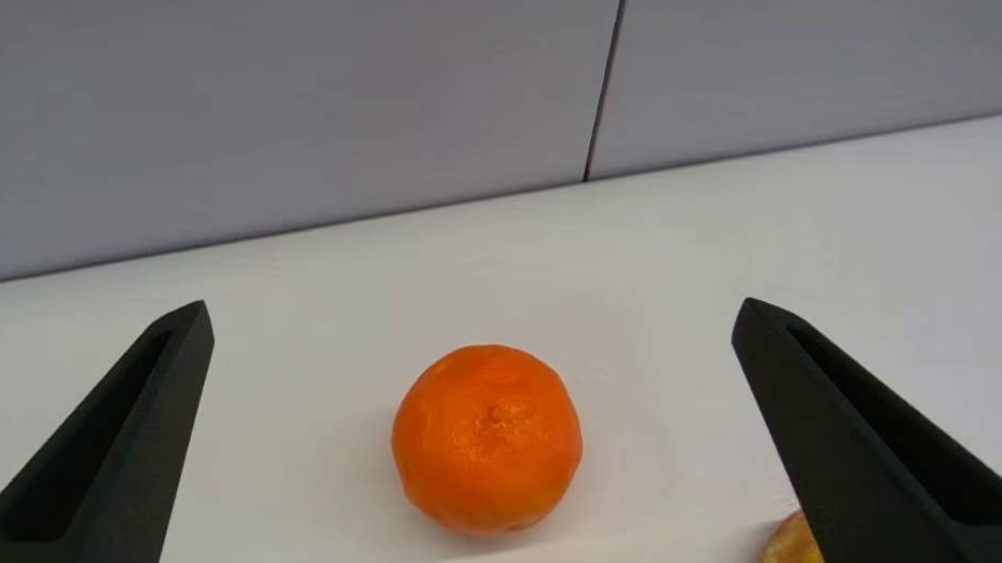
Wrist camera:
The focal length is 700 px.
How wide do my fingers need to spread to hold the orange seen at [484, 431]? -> About 7.2 cm
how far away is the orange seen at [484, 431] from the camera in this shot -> About 25.4 cm
